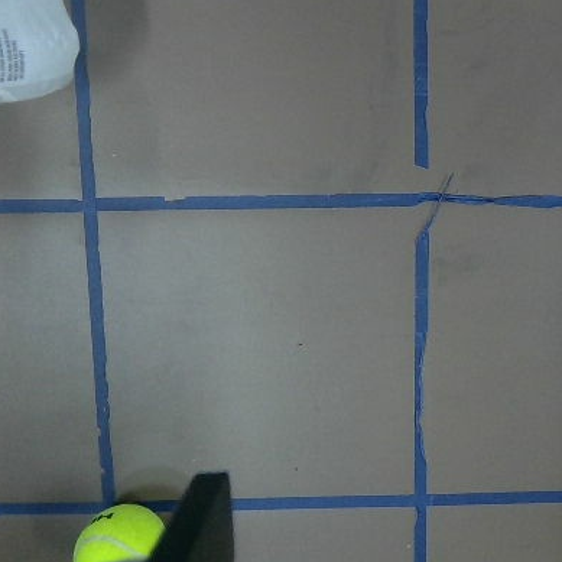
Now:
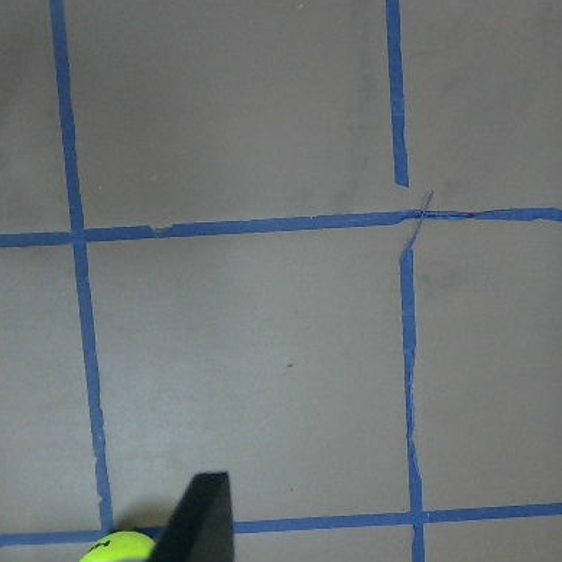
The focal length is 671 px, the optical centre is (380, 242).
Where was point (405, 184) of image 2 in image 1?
[424, 165]
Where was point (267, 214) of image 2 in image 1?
[284, 190]
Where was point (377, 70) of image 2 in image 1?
[402, 48]
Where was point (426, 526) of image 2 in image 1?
[430, 509]
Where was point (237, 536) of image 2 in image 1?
[239, 516]
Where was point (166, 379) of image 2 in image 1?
[174, 353]
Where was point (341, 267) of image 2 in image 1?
[356, 247]
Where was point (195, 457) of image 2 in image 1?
[200, 432]
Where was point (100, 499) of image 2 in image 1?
[102, 471]
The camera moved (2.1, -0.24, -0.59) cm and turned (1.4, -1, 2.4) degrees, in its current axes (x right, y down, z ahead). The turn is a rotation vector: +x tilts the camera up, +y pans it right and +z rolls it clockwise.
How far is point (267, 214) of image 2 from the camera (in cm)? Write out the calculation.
Match in image 1: (284, 190)
Lens distortion: small
Without the rotation = (284, 190) rotated by (-1.4, 1, -2.4) degrees = (294, 210)
Shift in x = 294 - 267 = 27 px
Pixels from centre = 294 - 380 = -86 px
Depth = (focal length · move right - pixels from centre · move ahead) / shift = (671 · 2.1 - (-86) · (-0.59)) / 27 = (1409.1 - 50.74) / 27 = 1358.36 / 27 = 50.3 cm
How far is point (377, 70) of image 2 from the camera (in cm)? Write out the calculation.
Match in image 1: (402, 48)
Lens distortion: small
Without the rotation = (402, 48) rotated by (-1.4, 1, -2.4) degrees = (406, 65)
Shift in x = 406 - 377 = 29 px
Pixels from centre = 406 - 380 = 26 px
Depth = (focal length · move right - pixels from centre · move ahead) / shift = (671 · 2.1 - 26 · (-0.59)) / 29 = (1409.1 - (-15.34)) / 29 = 1424.44 / 29 = 49.1 cm
